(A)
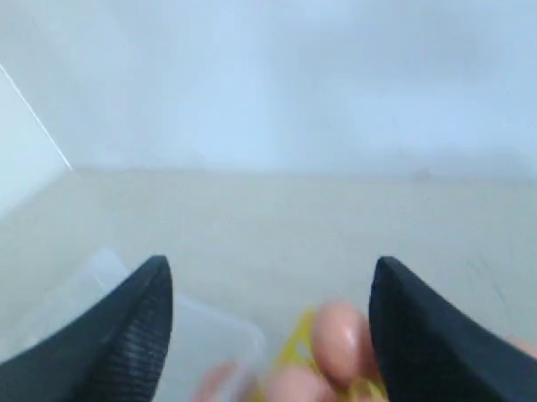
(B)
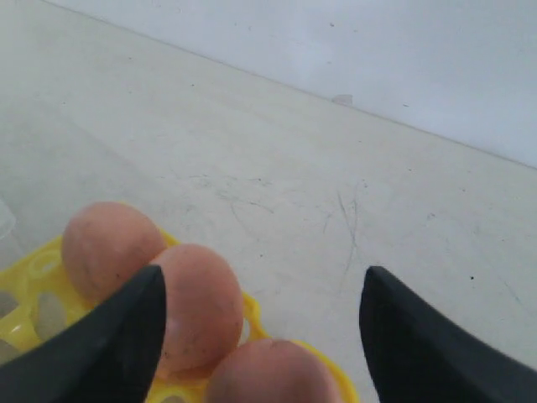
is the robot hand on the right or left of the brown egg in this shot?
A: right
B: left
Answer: A: right
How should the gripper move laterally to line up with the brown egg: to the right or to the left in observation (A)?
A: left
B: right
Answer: B: right
